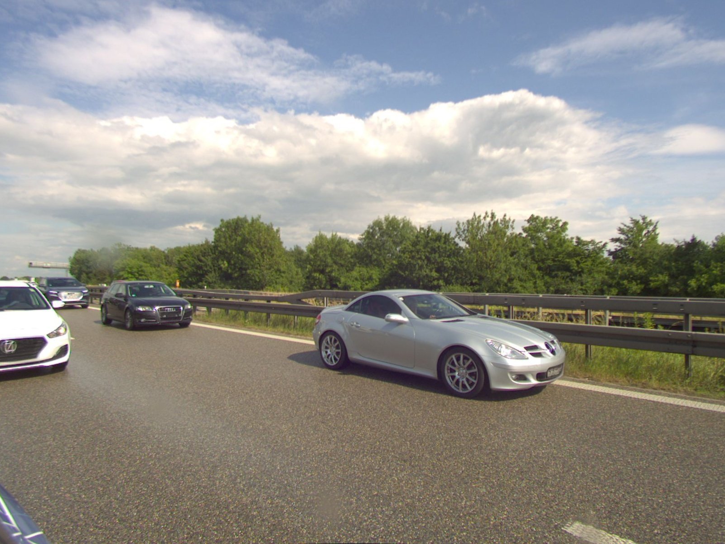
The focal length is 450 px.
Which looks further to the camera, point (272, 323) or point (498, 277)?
point (498, 277)

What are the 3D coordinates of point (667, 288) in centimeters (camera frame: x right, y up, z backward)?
(1874, -97, -2813)

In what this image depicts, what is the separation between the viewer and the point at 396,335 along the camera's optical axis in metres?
6.24

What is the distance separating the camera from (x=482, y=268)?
42930mm

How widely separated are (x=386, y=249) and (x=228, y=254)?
104ft

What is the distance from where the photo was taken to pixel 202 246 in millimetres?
74354

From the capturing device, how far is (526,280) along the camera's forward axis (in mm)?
35849

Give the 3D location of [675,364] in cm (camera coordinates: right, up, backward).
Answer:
(463, -133, -678)

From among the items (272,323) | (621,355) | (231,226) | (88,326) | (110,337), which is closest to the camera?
(621,355)

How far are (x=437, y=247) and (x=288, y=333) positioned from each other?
28421mm

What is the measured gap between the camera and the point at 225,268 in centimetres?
6539

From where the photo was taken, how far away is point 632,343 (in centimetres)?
661

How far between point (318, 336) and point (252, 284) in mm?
59186

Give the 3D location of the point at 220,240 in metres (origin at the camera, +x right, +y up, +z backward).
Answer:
(-21.90, 4.67, -69.11)

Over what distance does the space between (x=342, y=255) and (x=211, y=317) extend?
36706 millimetres

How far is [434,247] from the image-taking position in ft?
128

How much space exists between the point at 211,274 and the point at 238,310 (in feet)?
191

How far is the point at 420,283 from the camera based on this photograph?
3968 centimetres

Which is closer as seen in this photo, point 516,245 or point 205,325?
point 205,325

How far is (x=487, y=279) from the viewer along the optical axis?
124 ft

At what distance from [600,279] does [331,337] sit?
31.2 m

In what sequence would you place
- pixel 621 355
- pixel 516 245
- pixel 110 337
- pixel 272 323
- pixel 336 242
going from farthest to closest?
pixel 336 242 > pixel 516 245 > pixel 272 323 > pixel 110 337 > pixel 621 355

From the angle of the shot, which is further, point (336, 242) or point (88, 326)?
point (336, 242)
